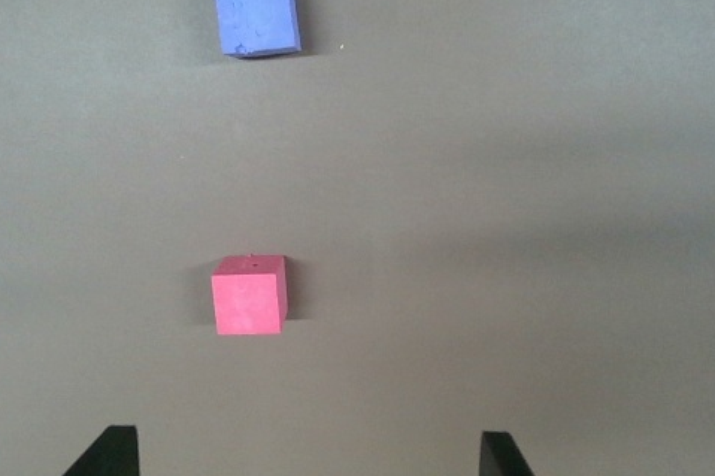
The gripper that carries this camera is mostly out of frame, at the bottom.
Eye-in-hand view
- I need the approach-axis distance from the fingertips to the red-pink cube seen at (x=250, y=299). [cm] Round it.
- Measured along the approach axis, the fingertips are short of the red-pink cube seen at (x=250, y=299) by 37 centimetres.
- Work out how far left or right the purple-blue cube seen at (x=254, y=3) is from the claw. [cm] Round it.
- The horizontal offset in the image from the tool tip to the purple-blue cube seen at (x=254, y=3) is 6 centimetres left.
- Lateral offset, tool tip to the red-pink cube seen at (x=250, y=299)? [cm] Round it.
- The arm's lateral step to align the jaws with the red-pink cube seen at (x=250, y=299) is 8 centimetres left.
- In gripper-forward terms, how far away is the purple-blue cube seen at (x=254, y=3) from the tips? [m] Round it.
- The fingertips would come level with the purple-blue cube seen at (x=254, y=3) after a forward move of 0.32 metres.
